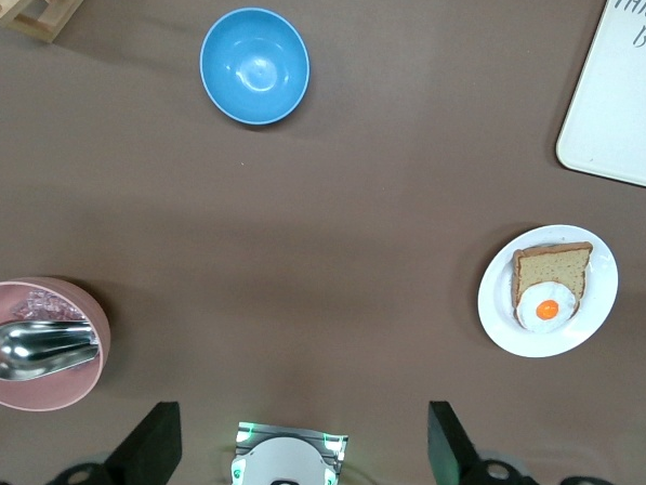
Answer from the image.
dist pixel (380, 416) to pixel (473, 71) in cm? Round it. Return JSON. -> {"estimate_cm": 58}
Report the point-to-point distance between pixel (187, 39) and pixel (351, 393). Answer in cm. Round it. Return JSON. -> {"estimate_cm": 60}
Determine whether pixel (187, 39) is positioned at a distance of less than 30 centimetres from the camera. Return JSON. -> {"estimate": false}
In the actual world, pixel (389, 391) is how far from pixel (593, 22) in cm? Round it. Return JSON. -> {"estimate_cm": 64}
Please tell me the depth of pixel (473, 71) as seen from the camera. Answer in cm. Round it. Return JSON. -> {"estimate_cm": 58}
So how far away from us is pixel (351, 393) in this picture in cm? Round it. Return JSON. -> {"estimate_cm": 72}
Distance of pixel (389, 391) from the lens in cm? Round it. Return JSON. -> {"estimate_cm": 72}
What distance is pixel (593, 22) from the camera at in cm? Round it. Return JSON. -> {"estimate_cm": 57}
